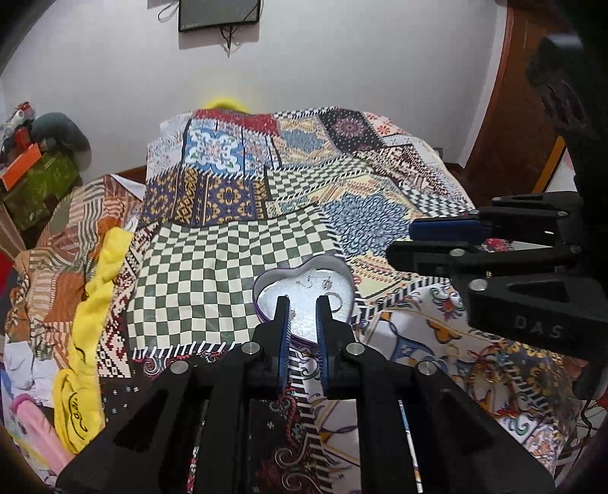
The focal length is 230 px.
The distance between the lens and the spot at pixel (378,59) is 1031 mm.
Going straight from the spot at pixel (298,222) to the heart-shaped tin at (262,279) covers 126 mm.
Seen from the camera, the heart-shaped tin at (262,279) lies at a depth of 230 mm.
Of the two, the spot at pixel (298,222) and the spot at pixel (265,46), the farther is the spot at pixel (265,46).
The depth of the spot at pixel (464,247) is 95 mm.
